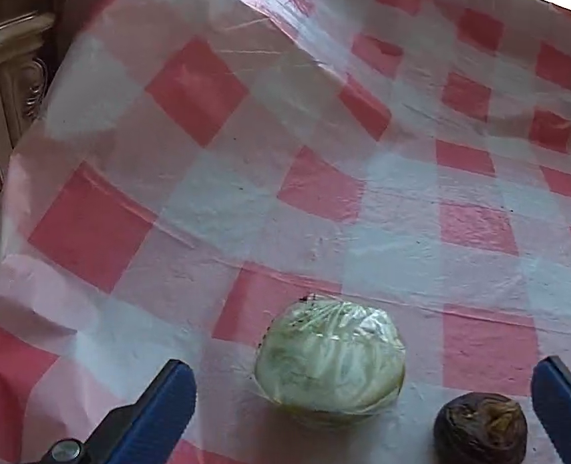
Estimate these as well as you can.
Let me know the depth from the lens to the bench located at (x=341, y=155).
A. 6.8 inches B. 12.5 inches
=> B
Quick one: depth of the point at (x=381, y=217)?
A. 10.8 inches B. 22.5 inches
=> A
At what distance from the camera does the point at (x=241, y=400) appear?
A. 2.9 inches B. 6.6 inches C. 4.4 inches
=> B
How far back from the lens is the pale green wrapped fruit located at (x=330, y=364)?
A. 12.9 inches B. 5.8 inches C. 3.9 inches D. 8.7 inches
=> B
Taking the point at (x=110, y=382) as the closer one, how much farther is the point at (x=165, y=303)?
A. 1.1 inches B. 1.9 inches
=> B
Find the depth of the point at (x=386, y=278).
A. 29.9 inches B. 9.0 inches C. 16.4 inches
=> B
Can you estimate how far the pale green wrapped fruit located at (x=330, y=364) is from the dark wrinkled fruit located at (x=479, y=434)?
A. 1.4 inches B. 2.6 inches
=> B
